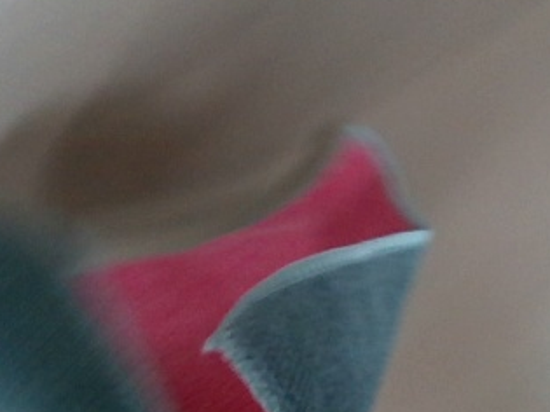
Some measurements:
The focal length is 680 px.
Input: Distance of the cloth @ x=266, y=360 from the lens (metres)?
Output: 0.179 m.
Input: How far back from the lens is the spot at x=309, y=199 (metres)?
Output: 0.424 m.
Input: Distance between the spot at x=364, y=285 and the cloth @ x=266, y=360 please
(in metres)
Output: 0.043 m.
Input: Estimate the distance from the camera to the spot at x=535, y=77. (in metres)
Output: 0.424 m.
